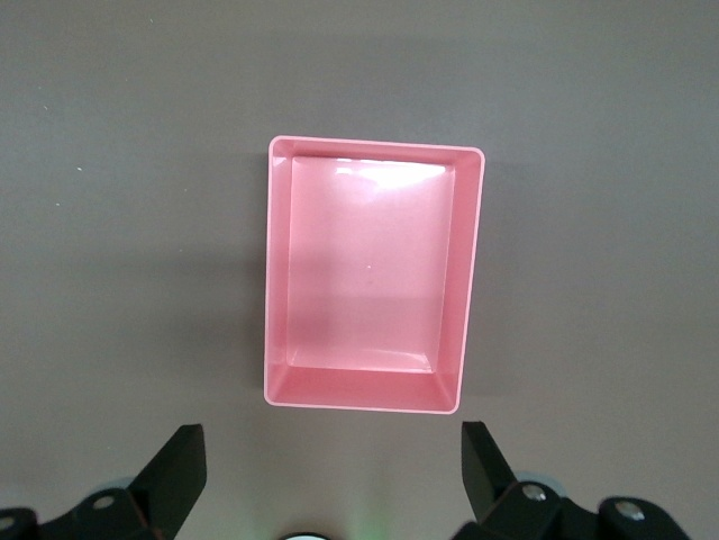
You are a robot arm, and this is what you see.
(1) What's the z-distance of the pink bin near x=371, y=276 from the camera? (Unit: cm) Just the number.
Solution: 60.6
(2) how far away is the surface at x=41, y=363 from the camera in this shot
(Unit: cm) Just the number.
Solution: 62.7
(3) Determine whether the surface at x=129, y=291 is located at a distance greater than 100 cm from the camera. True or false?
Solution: False.
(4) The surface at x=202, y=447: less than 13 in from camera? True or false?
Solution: True.
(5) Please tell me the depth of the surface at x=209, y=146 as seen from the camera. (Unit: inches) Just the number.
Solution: 22.6
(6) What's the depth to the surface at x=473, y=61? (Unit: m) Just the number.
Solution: 0.558
